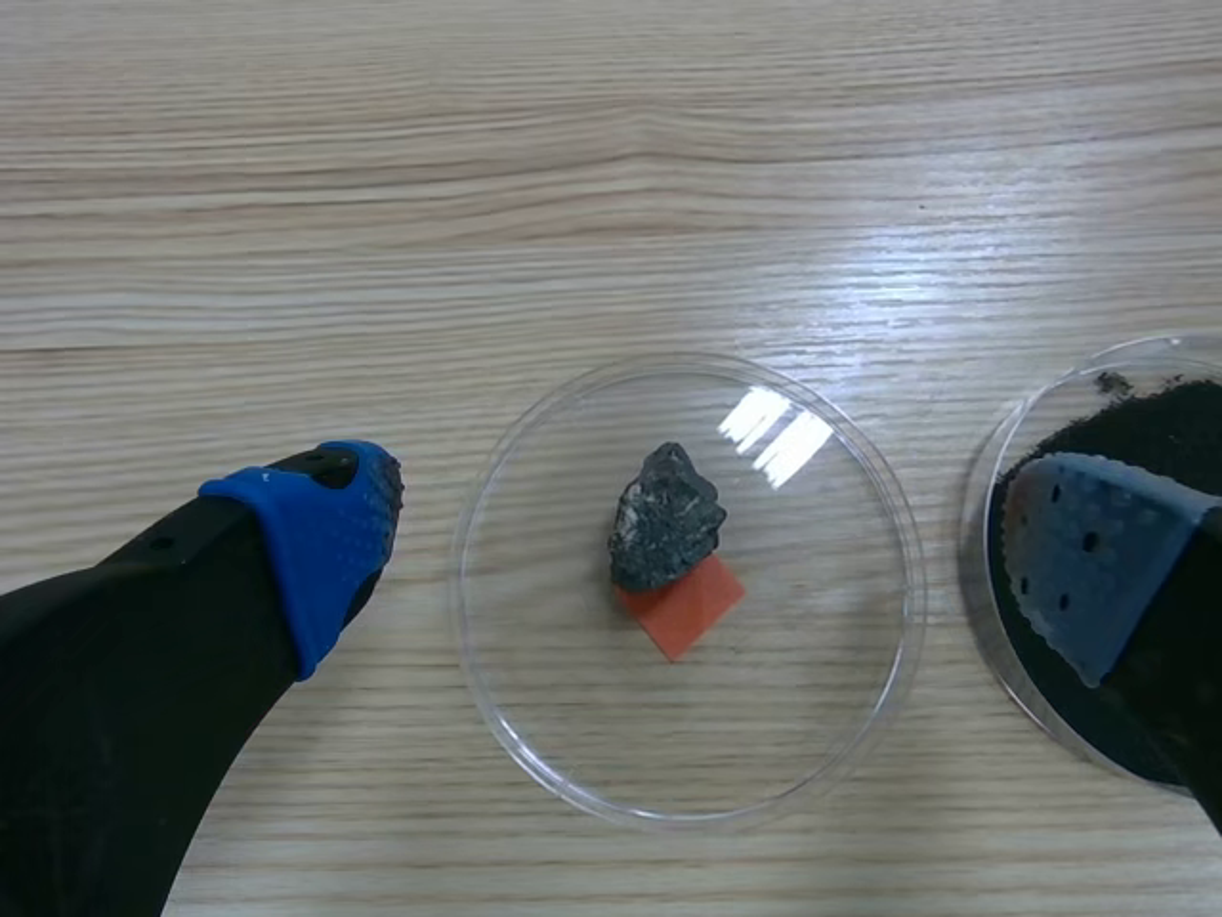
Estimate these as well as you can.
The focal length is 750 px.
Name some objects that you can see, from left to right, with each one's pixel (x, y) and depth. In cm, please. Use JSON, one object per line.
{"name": "dark gray rock", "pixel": [669, 518], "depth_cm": 14.0}
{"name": "orange square", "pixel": [676, 616], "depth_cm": 15.3}
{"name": "clear petri dish", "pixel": [772, 709], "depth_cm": 15.0}
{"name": "clear petri dish", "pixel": [1024, 663], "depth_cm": 14.8}
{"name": "black powder", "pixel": [1110, 383], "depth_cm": 16.2}
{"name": "black powder", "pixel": [1175, 432], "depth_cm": 15.8}

